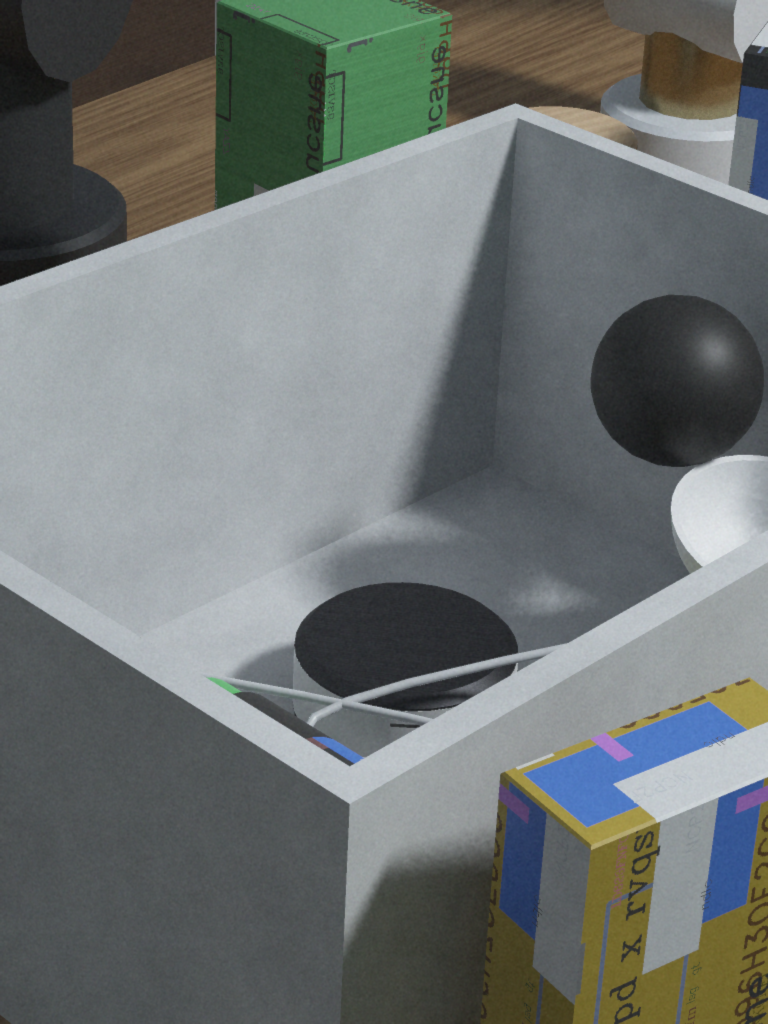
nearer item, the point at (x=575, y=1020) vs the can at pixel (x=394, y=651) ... the point at (x=575, y=1020)
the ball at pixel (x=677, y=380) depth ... 962 mm
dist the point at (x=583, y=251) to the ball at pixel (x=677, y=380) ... 132 mm
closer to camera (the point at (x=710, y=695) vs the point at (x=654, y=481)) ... the point at (x=710, y=695)
